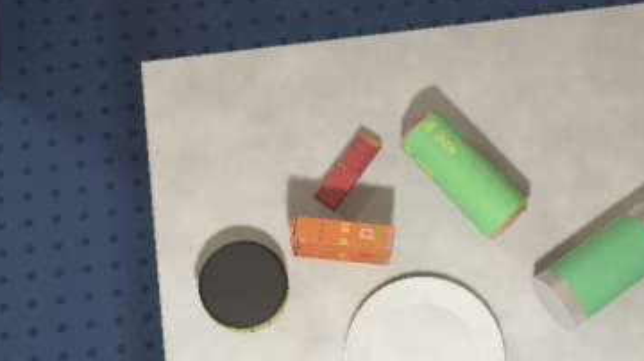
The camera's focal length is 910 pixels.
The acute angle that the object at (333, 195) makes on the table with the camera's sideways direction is 54 degrees.
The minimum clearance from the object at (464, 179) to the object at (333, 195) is 0.02 m.
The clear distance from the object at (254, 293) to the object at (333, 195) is 0.07 m.
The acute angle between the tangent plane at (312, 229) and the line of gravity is 90 degrees.
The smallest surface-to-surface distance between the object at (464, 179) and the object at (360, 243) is 0.07 m.
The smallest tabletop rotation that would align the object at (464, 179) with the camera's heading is 39 degrees.
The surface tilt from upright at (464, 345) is 90 degrees.
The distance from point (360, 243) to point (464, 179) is 0.12 m.
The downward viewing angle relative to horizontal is 73 degrees.
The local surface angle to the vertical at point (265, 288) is 90 degrees.
